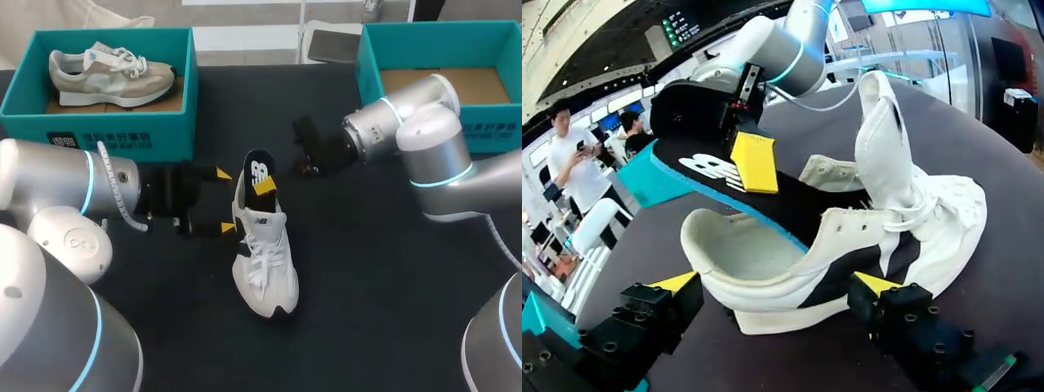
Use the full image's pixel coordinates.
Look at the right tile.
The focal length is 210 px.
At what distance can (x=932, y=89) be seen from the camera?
1.441 m

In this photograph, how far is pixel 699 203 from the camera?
0.415m

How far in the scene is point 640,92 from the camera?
5655 millimetres

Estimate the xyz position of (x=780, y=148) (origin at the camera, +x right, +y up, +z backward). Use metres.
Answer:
(-0.007, 0.114, -0.490)

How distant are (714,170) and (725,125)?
6.8cm

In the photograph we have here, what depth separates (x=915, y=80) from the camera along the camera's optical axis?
3064 millimetres

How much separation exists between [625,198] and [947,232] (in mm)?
4963

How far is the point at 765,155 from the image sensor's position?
12.8cm

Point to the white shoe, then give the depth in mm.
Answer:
(906, 213), 113 mm

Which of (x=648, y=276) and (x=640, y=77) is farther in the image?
(x=640, y=77)

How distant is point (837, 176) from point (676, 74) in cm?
803.5

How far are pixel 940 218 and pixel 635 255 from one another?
49.9 cm

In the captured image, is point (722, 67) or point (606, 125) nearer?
point (722, 67)

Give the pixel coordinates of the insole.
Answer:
[699, 165]

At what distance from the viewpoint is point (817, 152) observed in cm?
41.1

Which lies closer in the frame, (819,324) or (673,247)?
(819,324)

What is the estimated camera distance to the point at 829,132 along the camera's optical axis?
1.562 feet

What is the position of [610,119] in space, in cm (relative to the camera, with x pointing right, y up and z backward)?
(-525.3, 234.9, -438.6)

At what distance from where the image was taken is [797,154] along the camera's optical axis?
17.13 inches
